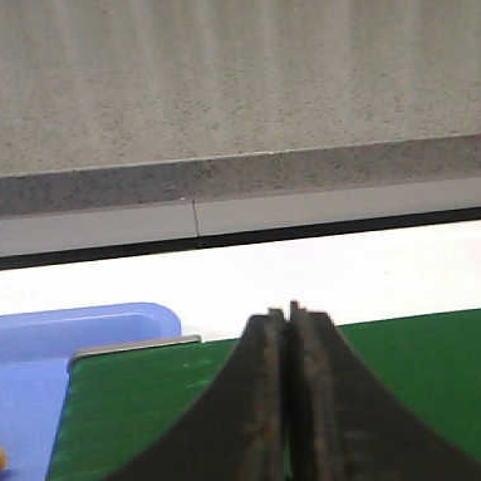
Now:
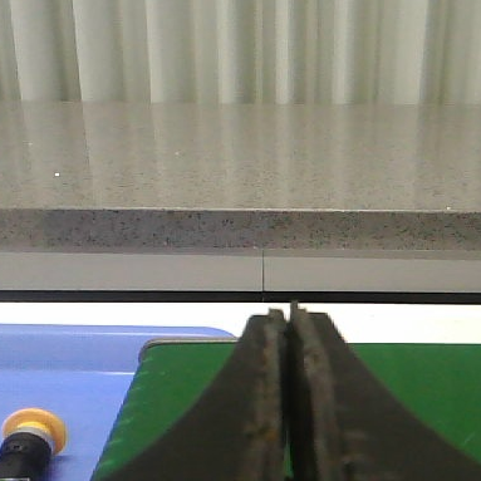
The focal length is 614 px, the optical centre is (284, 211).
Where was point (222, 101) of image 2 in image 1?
out of view
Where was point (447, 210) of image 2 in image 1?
[381, 140]
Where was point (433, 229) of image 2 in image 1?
[367, 161]
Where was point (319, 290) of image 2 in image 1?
[254, 230]
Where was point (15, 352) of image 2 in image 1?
out of view
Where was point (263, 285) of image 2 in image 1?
[197, 231]
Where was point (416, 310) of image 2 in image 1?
[354, 242]
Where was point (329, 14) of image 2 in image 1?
out of view
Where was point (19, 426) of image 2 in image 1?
out of view
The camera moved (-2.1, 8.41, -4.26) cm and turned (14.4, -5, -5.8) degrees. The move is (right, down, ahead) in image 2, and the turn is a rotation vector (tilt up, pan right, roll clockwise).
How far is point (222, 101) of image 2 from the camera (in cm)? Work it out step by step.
In image 1: out of view, so can't triangulate
Estimated depth ~ 112.1 cm
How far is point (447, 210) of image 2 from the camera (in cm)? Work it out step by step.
In image 1: (381, 140)
Lens distortion: small
With the camera's turn undone = (381, 140) rotated by (-14.4, 5, 5.8) degrees = (437, 308)
Shift in y = 308 - 210 = 98 px
Pixels from centre = 308 - 211 = 97 px
Depth = (focal length * move down - pixels from centre * move ahead) / shift = (614 * 8.41 - 97 * (-4.26)) / 98 = (5163.74 - (-413.22)) / 98 = 5576.96 / 98 = 56.9 cm
